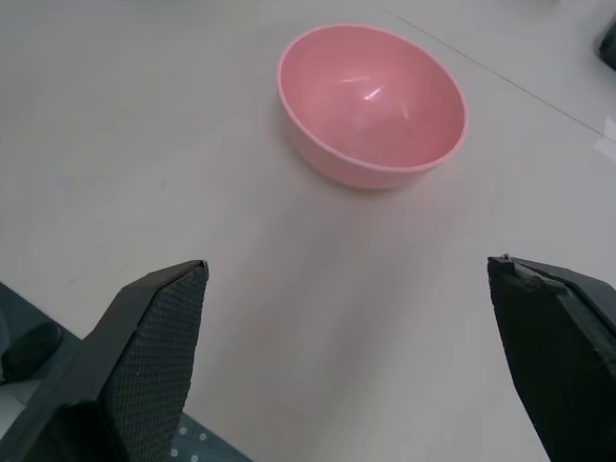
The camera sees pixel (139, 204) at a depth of 0.260 m.
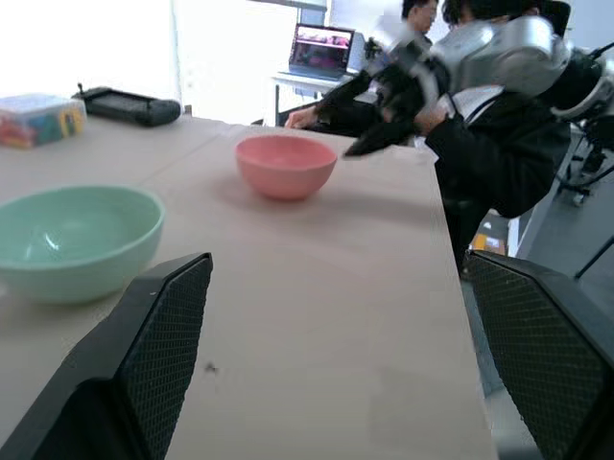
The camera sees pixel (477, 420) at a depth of 0.231 m.
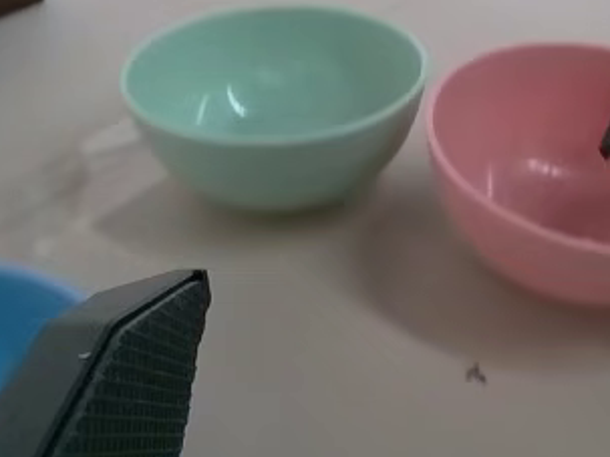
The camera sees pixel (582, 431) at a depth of 0.245 m.
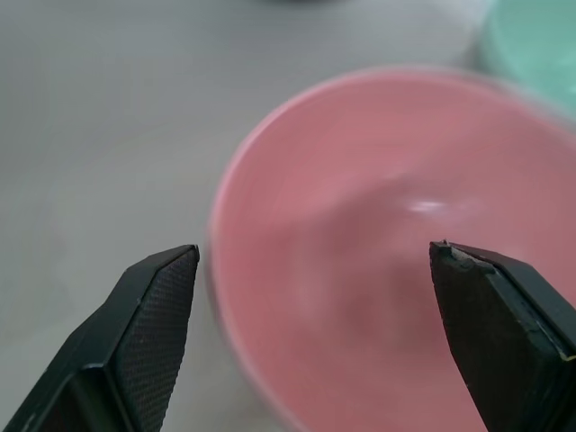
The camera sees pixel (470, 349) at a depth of 0.079 m.
